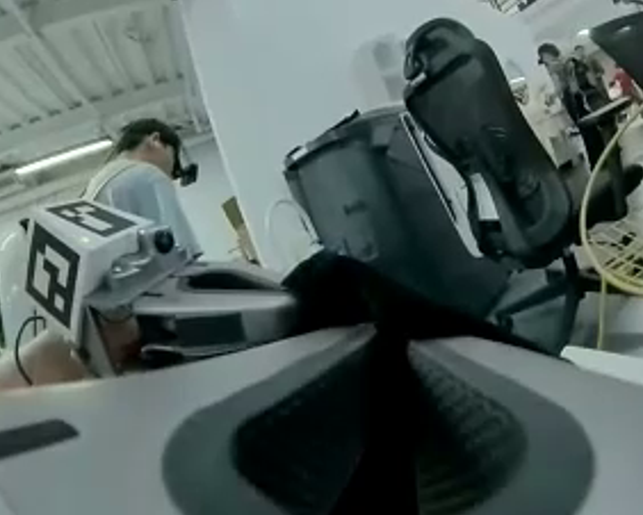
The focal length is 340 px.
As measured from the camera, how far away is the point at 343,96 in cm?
249.6

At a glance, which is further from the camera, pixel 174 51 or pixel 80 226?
pixel 174 51

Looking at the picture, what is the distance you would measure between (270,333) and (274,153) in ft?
5.469

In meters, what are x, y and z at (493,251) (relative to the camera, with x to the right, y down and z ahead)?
(0.572, 0.001, 1.079)

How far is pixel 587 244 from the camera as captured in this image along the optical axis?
0.594 metres

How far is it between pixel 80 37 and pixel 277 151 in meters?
2.059

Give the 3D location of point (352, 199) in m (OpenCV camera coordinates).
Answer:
(0.122, -0.232, 1.388)

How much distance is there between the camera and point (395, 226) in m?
1.360

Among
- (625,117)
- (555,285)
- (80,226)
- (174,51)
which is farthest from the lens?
(174,51)

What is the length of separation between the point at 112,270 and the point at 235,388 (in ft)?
0.611

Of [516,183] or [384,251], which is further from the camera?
[384,251]

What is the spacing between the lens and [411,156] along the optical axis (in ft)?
4.488

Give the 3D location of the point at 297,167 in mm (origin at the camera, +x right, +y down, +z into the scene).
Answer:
(-117, -407, 1562)

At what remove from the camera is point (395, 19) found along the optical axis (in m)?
2.728

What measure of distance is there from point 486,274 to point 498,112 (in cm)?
90.0

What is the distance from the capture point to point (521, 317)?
1282 mm

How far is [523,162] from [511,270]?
0.923 m

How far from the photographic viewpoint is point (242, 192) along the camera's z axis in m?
1.700

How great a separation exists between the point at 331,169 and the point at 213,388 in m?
1.381

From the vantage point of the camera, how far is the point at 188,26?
5.068ft

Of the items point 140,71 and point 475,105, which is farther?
point 140,71

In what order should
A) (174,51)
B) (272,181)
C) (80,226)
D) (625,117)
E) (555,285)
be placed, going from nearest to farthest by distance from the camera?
(80,226) → (625,117) → (555,285) → (272,181) → (174,51)

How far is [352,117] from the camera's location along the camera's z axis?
53.52 inches
